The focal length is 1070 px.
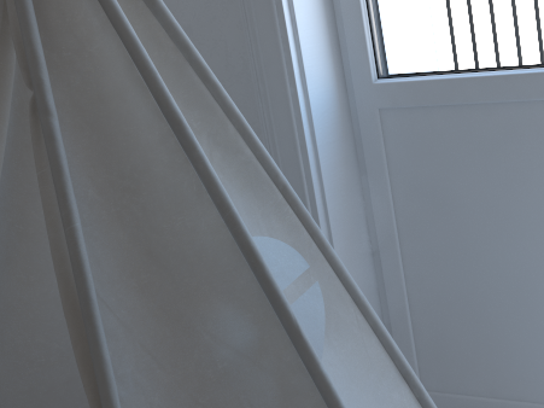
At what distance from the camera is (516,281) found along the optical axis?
7.10ft

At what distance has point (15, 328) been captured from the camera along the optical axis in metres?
1.97

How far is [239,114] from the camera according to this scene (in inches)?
65.7

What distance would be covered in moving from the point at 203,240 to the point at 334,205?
30.3 inches

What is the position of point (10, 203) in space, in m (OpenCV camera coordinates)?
(-0.43, 0.00, 1.85)

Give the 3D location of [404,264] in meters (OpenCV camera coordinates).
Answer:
(0.29, 0.13, 2.33)

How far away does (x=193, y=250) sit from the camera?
1.52 metres

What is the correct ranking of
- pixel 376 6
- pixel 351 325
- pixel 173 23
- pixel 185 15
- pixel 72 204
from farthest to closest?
1. pixel 185 15
2. pixel 376 6
3. pixel 351 325
4. pixel 173 23
5. pixel 72 204

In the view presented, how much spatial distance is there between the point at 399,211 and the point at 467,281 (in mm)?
210

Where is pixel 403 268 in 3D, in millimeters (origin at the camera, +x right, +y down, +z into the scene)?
(288, 142, 2332)

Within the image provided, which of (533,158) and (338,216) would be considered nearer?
(533,158)

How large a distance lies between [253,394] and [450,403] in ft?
3.15

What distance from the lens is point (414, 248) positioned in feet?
7.54

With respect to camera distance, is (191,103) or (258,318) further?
(191,103)

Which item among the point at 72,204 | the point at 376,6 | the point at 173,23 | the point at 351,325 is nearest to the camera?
the point at 72,204

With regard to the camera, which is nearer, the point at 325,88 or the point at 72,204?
the point at 72,204

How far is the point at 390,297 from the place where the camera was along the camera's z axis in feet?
7.77

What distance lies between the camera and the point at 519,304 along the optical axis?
218 cm

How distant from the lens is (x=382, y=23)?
2.20 m

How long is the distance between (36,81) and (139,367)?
400mm

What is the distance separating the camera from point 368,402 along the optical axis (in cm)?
173

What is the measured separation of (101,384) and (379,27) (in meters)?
1.11

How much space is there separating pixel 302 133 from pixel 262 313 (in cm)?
75
